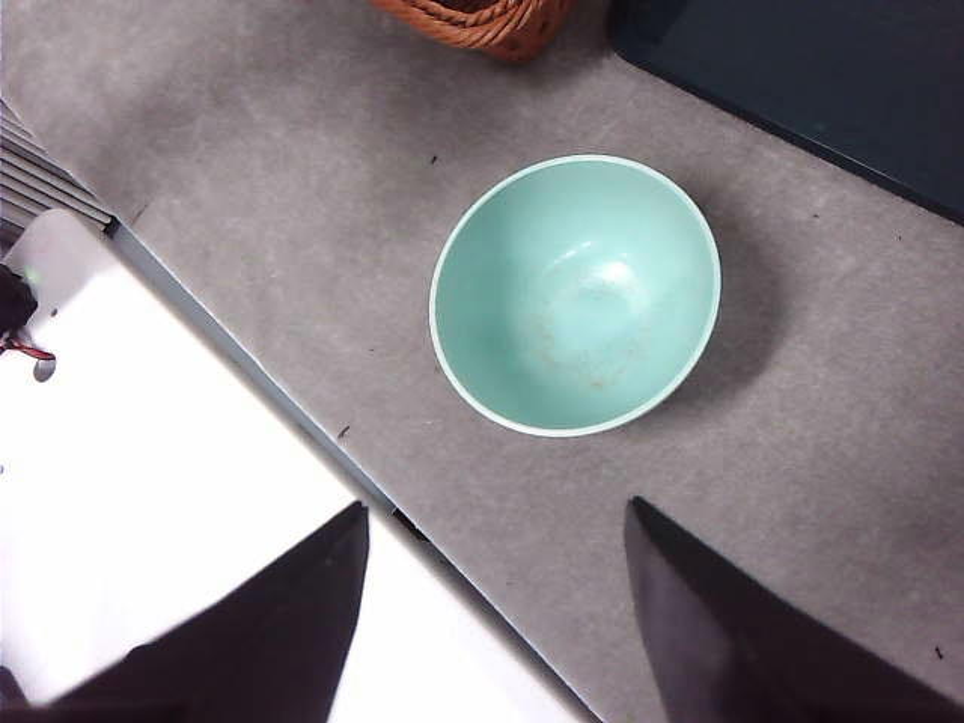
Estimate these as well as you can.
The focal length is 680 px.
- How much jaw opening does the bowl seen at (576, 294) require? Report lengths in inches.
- 4.7 inches
